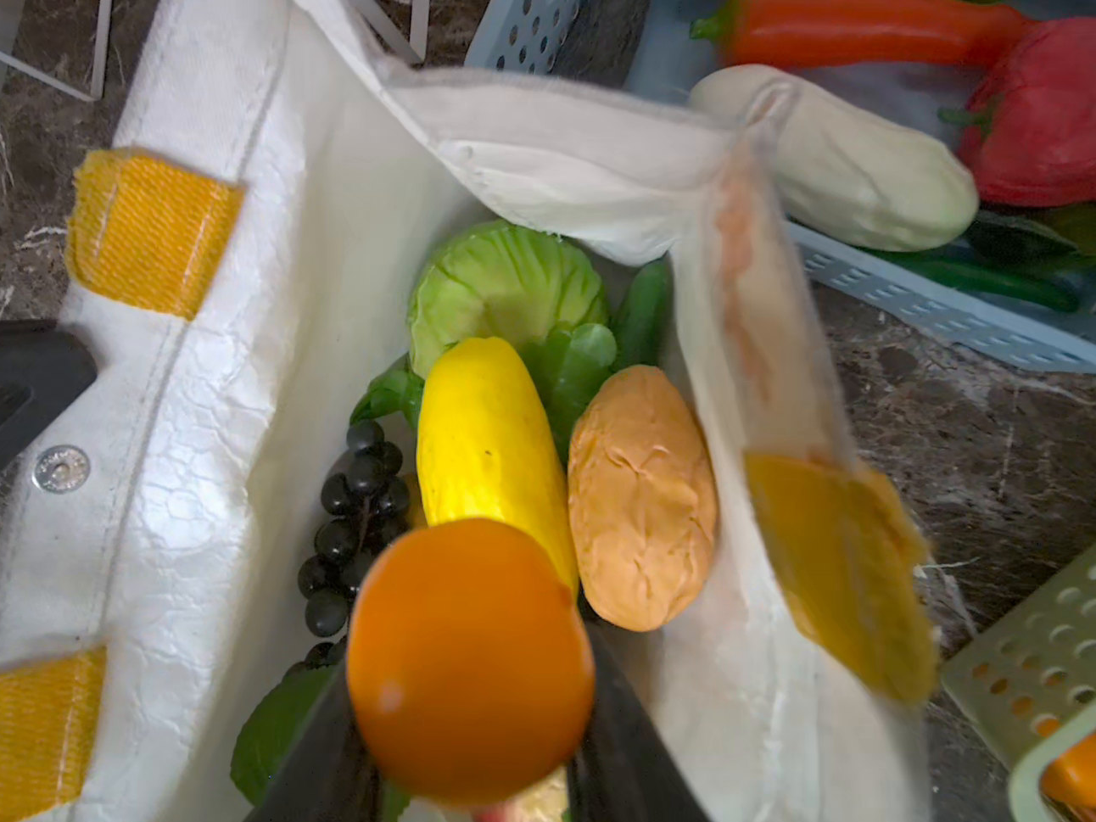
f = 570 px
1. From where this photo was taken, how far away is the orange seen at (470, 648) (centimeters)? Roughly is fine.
roughly 7 cm
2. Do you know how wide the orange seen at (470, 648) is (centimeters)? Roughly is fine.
roughly 3 cm
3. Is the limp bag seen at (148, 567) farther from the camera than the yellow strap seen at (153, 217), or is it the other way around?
the limp bag
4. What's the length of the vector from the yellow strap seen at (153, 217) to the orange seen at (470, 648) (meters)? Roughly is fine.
roughly 0.14 m
